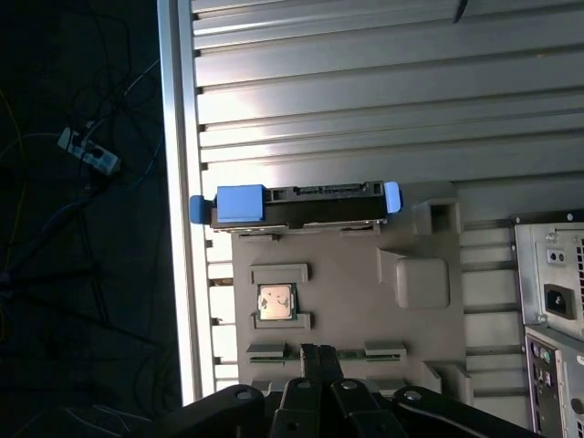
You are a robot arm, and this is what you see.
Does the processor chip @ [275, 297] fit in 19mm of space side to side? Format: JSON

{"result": false}

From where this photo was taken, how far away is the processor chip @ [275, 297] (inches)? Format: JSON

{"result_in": 13.6}

